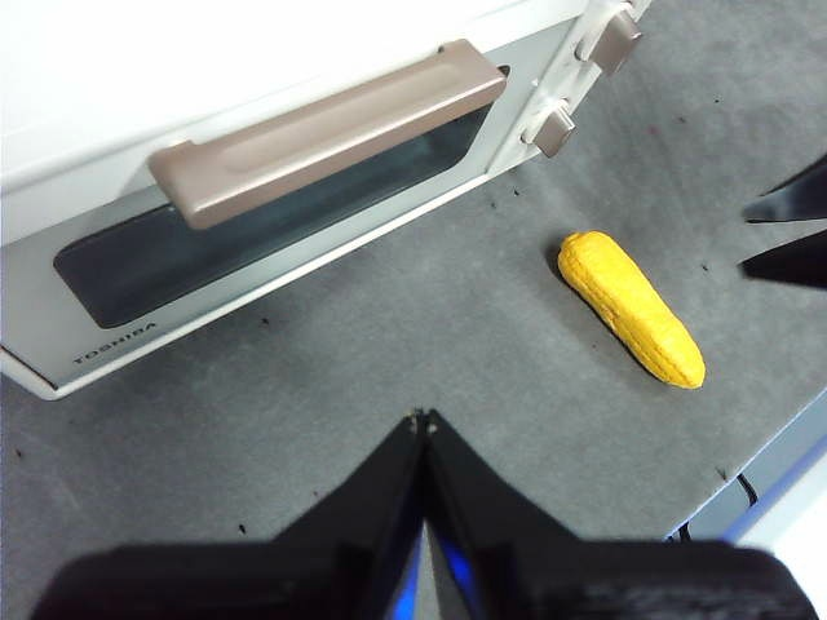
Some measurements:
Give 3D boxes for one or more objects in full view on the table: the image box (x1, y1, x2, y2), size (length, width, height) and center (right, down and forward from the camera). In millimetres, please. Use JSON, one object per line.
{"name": "yellow toy banana", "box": [558, 231, 706, 389], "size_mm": [132, 38, 31], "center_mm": [153, 1, 419]}

